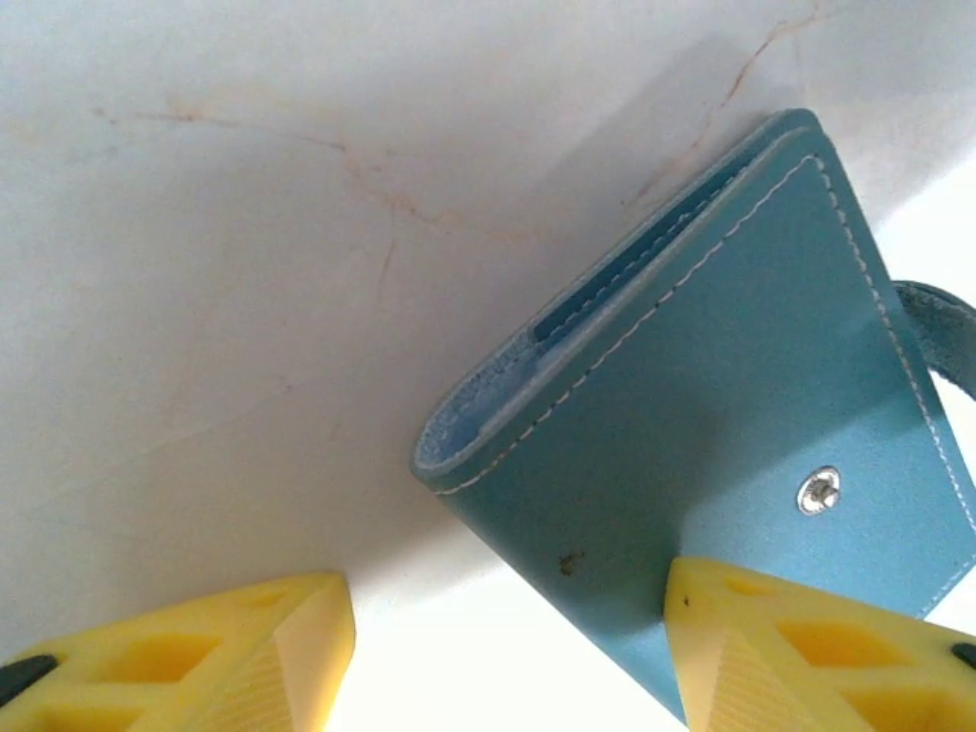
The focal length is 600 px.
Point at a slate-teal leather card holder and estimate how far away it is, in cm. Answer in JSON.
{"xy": [734, 354], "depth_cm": 8.2}
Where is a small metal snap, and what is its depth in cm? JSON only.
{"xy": [818, 494], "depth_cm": 9.8}
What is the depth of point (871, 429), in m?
0.098
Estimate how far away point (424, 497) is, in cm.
9.1
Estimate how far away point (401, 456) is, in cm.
8.8
